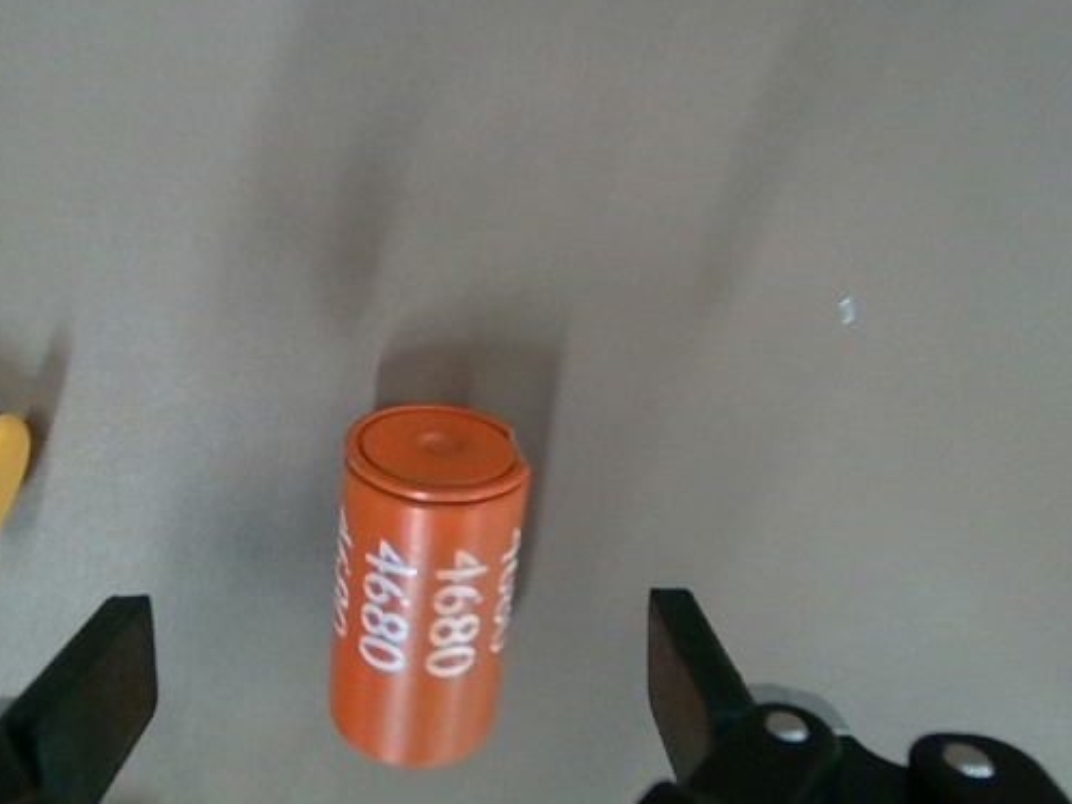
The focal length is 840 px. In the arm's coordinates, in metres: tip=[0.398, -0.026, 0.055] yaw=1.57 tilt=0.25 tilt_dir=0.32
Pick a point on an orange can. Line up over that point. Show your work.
Orange can: pixel (435, 489)
Where the gripper would land: (402, 535)
Error right in the picture ≈ 0.008 m
Error up in the picture ≈ 0.010 m
Picture right, in the arm's axes = (cos(yaw), sin(yaw)) = (cos(1.57), sin(1.57)) = (0.001, 1.000)
Picture up, in the arm's axes = (-sin(yaw), cos(yaw)) = (-1.000, 0.001)
Move = error right · picture right + error up · picture up = 0.008 · (0.001, 1.000) + 0.010 · (-1.000, 0.001) = (-0.010, 0.008) m
Goal = tip + move = (0.398, -0.026) + (-0.010, 0.008) = (0.388, -0.018) m
Distance to move = √((-0.010)² + 0.008²) = 0.013 m
Lined up to begin with (within 0.02 m)? 0.013 < 0.02, so yes
